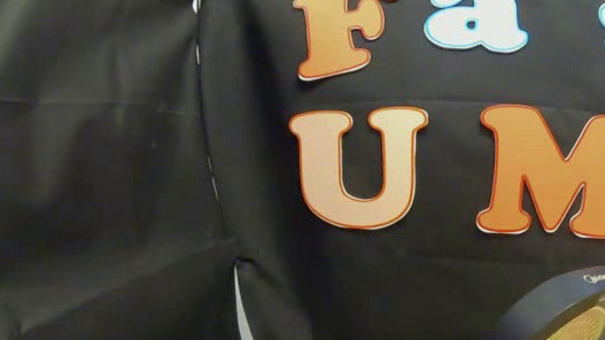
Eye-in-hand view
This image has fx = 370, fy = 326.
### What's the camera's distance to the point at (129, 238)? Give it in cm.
67.2 cm

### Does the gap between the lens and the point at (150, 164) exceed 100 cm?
No

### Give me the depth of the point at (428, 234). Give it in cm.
74.6 cm

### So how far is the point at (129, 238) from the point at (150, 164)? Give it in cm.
19.1 cm

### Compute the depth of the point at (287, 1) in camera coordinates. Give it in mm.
904 mm

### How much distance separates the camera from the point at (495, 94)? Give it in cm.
68.8 cm

